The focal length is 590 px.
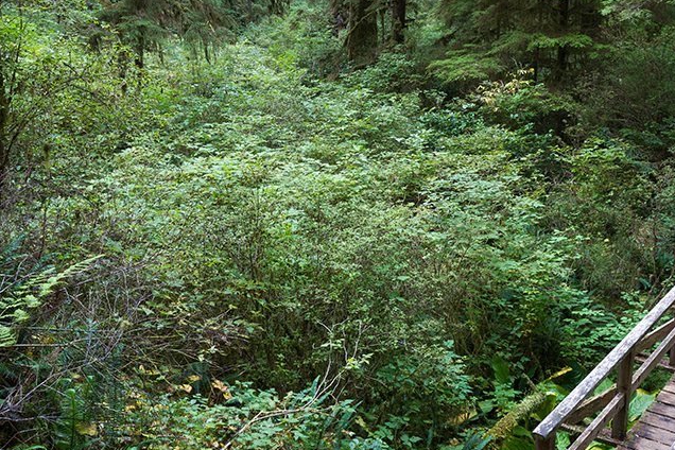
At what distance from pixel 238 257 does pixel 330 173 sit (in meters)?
2.65

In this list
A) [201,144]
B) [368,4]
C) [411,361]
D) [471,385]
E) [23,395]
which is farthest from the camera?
[368,4]

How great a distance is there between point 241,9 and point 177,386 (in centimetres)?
2789

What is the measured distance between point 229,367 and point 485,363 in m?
3.77

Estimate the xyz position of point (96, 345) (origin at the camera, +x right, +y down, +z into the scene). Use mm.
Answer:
(-1657, 832, 4364)

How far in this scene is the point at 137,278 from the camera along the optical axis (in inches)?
197

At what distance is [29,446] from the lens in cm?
391

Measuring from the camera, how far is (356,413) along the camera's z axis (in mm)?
6403

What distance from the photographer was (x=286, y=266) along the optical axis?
6.80m

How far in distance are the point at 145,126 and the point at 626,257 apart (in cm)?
920

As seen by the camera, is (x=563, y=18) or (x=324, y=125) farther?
(x=563, y=18)

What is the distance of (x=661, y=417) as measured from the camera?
19.5 feet

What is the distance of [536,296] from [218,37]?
8.72 metres

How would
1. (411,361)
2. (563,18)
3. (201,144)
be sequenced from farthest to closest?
(563,18)
(201,144)
(411,361)

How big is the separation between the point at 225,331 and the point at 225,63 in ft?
44.5

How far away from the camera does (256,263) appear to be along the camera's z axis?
22.6 ft

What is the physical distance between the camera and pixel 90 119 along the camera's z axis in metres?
9.30

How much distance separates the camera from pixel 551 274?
8575 mm

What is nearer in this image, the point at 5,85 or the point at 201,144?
the point at 5,85

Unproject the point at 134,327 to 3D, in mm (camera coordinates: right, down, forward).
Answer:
(-1560, 792, 4847)

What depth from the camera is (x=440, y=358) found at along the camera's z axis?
633cm

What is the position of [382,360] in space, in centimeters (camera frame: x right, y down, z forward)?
(52, 151, 666)

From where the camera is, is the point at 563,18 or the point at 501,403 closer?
the point at 501,403
